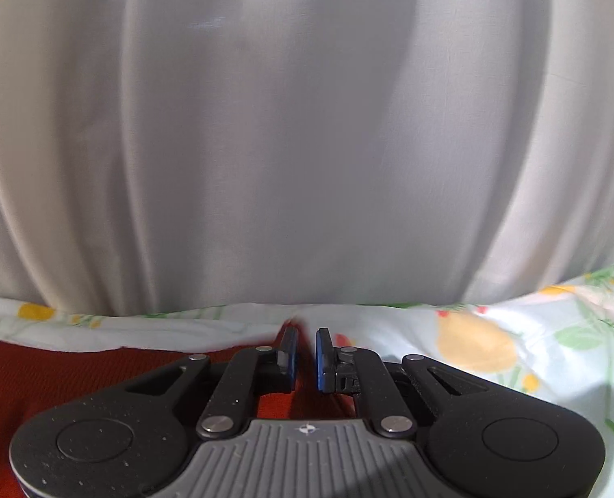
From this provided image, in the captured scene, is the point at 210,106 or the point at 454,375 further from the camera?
the point at 210,106

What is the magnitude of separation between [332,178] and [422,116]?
100mm

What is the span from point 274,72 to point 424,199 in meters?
0.182

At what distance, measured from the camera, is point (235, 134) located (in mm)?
232

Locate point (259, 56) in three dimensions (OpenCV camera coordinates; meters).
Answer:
(-0.037, -0.149, 0.196)

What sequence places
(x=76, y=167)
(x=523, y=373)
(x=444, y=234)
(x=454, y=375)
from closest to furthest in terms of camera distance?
(x=454, y=375)
(x=523, y=373)
(x=76, y=167)
(x=444, y=234)

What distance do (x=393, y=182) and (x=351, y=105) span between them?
0.082 meters

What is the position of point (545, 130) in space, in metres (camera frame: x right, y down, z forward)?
(0.248, -0.128, 0.224)

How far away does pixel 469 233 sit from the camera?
12.05 inches

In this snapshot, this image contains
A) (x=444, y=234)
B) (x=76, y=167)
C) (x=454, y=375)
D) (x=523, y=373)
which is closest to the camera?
(x=454, y=375)

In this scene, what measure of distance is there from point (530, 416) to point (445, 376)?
0.095ft

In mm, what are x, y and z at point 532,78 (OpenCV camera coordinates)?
(221, -172, 199)

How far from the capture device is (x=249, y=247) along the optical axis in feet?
0.965

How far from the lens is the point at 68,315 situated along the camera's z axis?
0.235 m

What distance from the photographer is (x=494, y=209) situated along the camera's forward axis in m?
0.290

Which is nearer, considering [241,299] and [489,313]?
[489,313]

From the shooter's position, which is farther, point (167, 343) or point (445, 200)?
point (445, 200)

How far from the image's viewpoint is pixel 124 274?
296 millimetres

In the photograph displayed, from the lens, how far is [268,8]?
0.567 feet

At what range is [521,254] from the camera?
0.310 meters

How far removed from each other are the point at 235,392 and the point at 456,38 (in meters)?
0.288

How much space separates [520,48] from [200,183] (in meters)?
0.333

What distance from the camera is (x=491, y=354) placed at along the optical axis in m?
0.202
